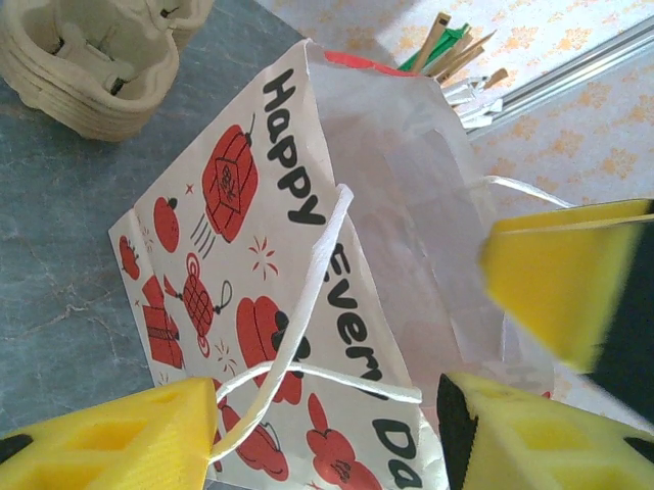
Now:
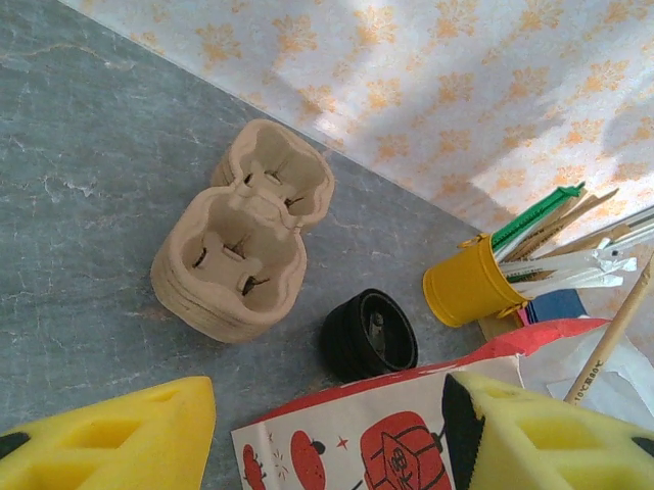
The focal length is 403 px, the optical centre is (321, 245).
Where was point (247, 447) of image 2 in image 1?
[122, 238]
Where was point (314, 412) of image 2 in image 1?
[168, 173]
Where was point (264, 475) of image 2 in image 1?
[136, 256]
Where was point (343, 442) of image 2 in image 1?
[190, 188]
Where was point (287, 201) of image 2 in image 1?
[164, 12]
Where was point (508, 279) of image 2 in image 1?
hidden
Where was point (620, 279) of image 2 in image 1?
[490, 119]
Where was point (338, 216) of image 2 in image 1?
[231, 52]
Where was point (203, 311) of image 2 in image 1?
[58, 93]
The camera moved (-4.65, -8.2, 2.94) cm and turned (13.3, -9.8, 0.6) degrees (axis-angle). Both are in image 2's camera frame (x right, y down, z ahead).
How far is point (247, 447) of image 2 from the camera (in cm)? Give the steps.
Match in image 1: (122, 238)
Lens distortion: small
Corrected for the turn = (122, 238) rotated by (-13.3, 9.8, -0.6) degrees = (199, 332)
Shift in y = 332 - 447 = -115 px
Pixels from centre = 332 - 245 = 87 px
Depth = (focal length * move down - pixels from centre * move ahead) / shift = (403 * (-8.2) - 87 * 2.94) / (-115) = (-3304.6 - 255.78) / (-115) = -3560.38 / (-115) = 31.0 cm
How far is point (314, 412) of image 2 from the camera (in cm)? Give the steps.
Match in image 1: (168, 173)
Lens distortion: small
Corrected for the turn = (168, 173) rotated by (-13.3, 9.8, -0.6) degrees = (244, 270)
Shift in y = 270 - 412 = -142 px
Pixels from centre = 270 - 245 = 25 px
Depth = (focal length * move down - pixels from centre * move ahead) / shift = (403 * (-8.2) - 25 * 2.94) / (-142) = (-3304.6 - 73.5) / (-142) = -3378.1 / (-142) = 23.8 cm
